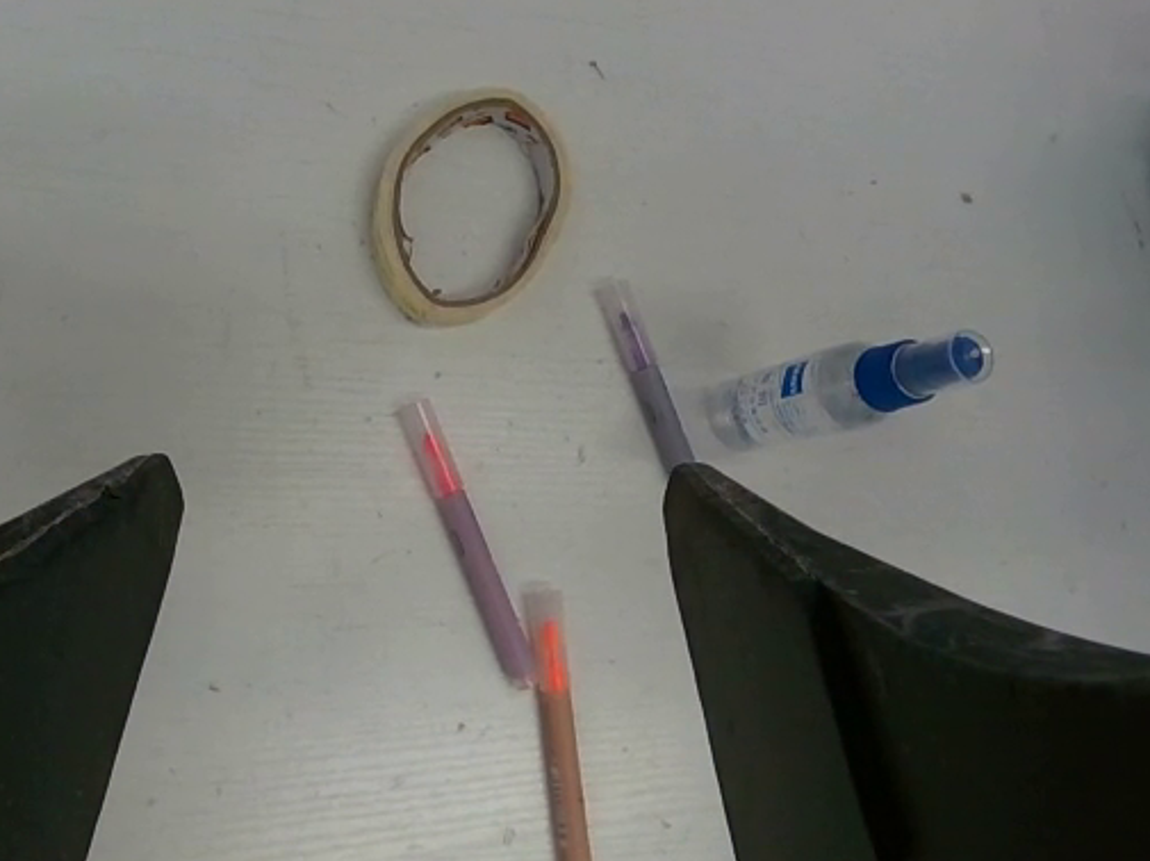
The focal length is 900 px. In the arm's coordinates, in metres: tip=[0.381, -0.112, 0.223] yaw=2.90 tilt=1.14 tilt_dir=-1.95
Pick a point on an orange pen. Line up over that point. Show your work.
Orange pen: pixel (563, 773)
Where the gripper would land: (292, 544)
Gap right in the picture ≈ 0.107 m
Gap up in the picture ≈ -0.086 m
Picture right, in the arm's axes = (cos(yaw), sin(yaw)) = (cos(2.90), sin(2.90)) = (-0.971, 0.239)
Picture up, in the arm's axes = (-sin(yaw), cos(yaw)) = (-0.239, -0.971)
Move = gap right × picture right + gap up × picture up = 0.107 × (-0.971, 0.239) + (-0.086) × (-0.239, -0.971) = (-0.083, 0.109) m
New position = tip + move = (0.381, -0.112) + (-0.083, 0.109) = (0.298, -0.003) m
Length of the move = √((-0.083)² + 0.109²) = 0.137 m
Lined up before moving (within 0.02 m)? 0.137 ≥ 0.02, so no
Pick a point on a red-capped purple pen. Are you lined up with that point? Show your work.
Red-capped purple pen: pixel (472, 543)
Where the gripper would land: (292, 544)
Gap right in the picture ≈ 0.069 m
Gap up in the picture ≈ 0.001 m
Picture right, in the arm's axes = (cos(yaw), sin(yaw)) = (cos(2.90), sin(2.90)) = (-0.971, 0.239)
Picture up, in the arm's axes = (-sin(yaw), cos(yaw)) = (-0.239, -0.971)
Move = gap right × picture right + gap up × picture up = 0.069 × (-0.971, 0.239) + 0.001 × (-0.239, -0.971) = (-0.067, 0.016) m
New position = tip + move = (0.381, -0.112) + (-0.067, 0.016) = (0.314, -0.096) m
Length of the move = √((-0.067)² + 0.016²) = 0.069 m
Lined up (within 0.02 m)? 0.069 ≥ 0.02, so no
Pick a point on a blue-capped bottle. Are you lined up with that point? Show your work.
Blue-capped bottle: pixel (843, 383)
Where the gripper would land: (292, 544)
Gap right in the picture ≈ 0.179 m
Gap up in the picture ≈ 0.053 m
Picture right, in the arm's axes = (cos(yaw), sin(yaw)) = (cos(2.90), sin(2.90)) = (-0.971, 0.239)
Picture up, in the arm's axes = (-sin(yaw), cos(yaw)) = (-0.239, -0.971)
Move = gap right × picture right + gap up × picture up = 0.179 × (-0.971, 0.239) + 0.053 × (-0.239, -0.971) = (-0.186, -0.009) m
New position = tip + move = (0.381, -0.112) + (-0.186, -0.009) = (0.195, -0.121) m
Length of the move = √((-0.186)² + (-0.009)²) = 0.186 m
Lined up (within 0.02 m)? 0.186 ≥ 0.02, so no
